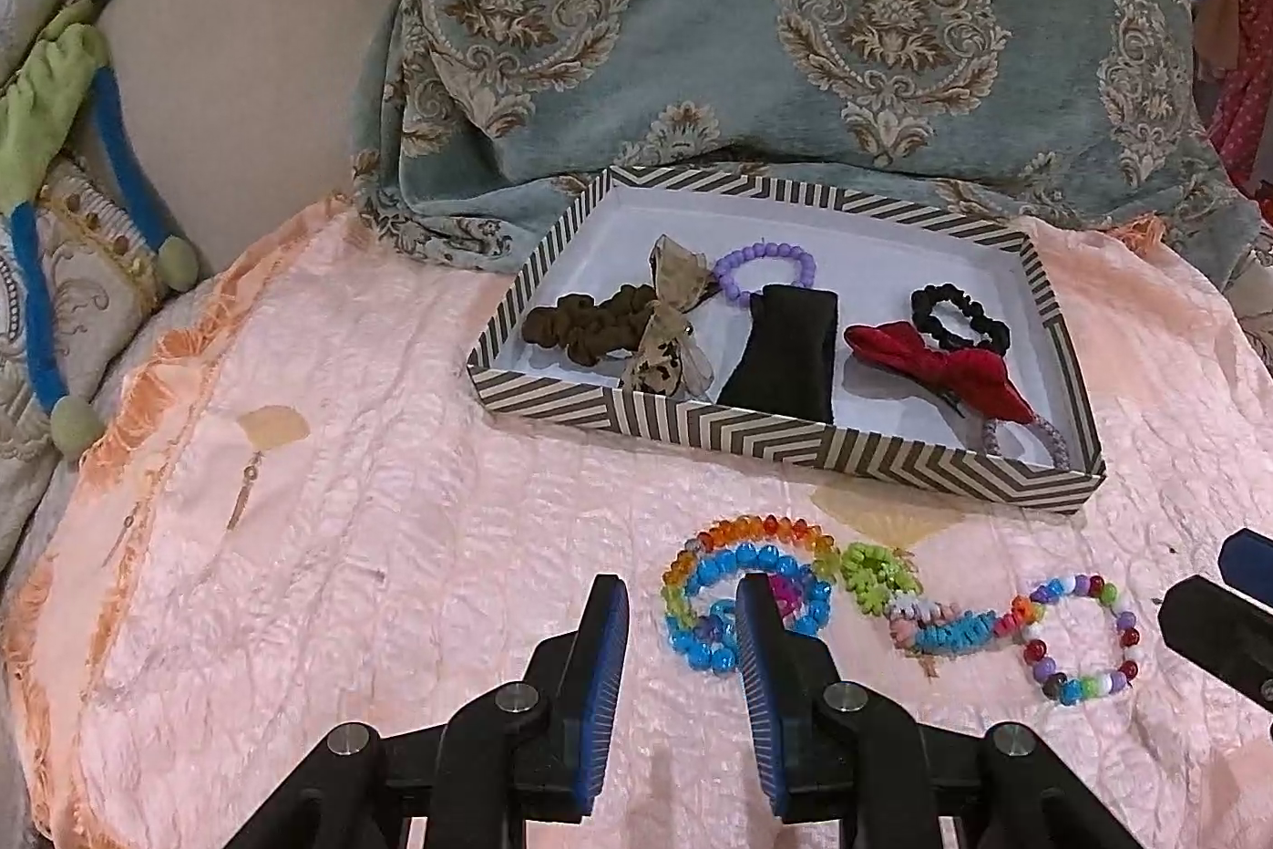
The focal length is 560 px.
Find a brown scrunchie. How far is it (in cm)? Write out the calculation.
Location: (580, 326)
Endpoints: (524, 340), (650, 318)
Apparent size = √((650 - 524)² + (340 - 318)²) = 128 px
True size ≈ 7.3 cm
Depth = focal length × true size / apparent size = 560 × 7.3 / 128 = 31.9 cm
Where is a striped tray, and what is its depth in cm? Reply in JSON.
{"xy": [518, 380], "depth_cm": 26.7}
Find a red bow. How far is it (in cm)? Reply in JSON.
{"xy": [969, 372], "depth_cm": 26.7}
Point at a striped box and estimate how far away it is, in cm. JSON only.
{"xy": [681, 421], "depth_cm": 26.1}
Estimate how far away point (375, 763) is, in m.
0.062
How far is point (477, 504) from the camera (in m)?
0.253
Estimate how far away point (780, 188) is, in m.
0.381
